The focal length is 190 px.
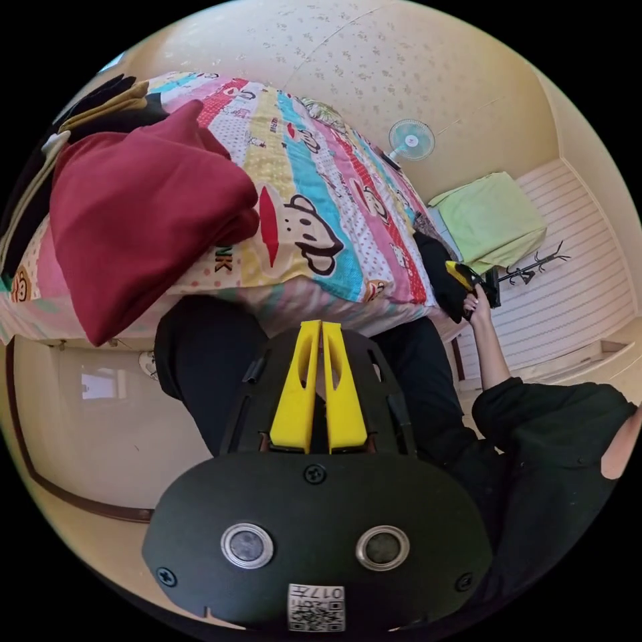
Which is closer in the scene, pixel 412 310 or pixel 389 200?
pixel 412 310

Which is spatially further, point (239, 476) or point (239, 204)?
point (239, 204)

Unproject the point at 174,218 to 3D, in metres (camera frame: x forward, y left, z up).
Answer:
(0.123, 0.138, 0.100)

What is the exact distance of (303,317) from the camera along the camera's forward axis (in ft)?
1.144

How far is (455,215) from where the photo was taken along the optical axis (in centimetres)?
165.4

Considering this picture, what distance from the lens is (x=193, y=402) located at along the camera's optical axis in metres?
0.176

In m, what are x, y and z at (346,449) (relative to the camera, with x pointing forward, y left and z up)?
(0.060, -0.008, -0.044)

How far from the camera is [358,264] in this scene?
35.2 centimetres

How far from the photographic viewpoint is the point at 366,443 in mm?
62

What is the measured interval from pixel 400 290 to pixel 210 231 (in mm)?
415

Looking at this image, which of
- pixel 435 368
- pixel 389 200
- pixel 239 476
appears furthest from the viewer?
pixel 389 200

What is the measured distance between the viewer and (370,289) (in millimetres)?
361

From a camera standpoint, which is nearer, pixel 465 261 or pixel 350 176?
pixel 350 176

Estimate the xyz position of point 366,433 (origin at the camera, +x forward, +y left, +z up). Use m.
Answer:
(0.063, -0.016, -0.040)

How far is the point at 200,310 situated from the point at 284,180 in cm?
31.9

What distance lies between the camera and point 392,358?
56.6 centimetres

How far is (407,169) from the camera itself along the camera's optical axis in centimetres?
145.9

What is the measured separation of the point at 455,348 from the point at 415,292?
2508 mm

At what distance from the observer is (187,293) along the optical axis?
193 millimetres

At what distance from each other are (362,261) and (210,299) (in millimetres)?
301

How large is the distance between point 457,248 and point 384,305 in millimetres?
2036

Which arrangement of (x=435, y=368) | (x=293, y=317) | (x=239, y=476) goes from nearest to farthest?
(x=239, y=476) < (x=293, y=317) < (x=435, y=368)

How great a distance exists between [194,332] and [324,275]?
21.1 cm
